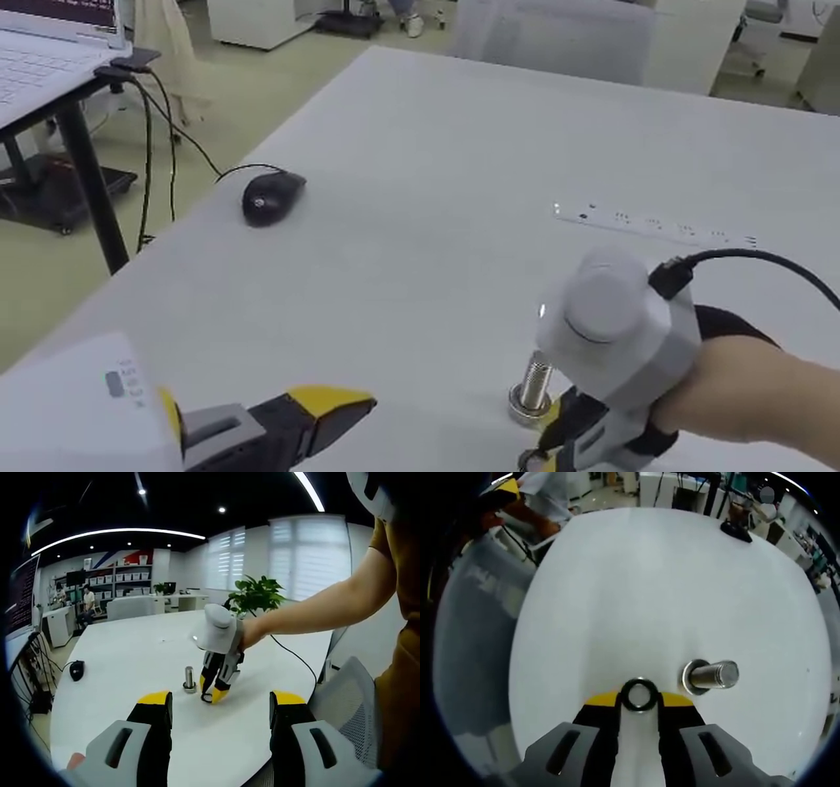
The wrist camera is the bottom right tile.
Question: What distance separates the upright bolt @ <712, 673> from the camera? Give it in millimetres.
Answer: 77 mm.

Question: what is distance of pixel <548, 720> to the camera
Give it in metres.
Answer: 0.116 m.

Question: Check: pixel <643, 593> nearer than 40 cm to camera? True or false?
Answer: True.

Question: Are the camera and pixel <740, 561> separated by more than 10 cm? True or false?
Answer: True.

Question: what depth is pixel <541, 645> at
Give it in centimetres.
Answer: 14.9 cm.

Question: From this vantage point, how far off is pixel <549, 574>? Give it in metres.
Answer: 0.192 m.

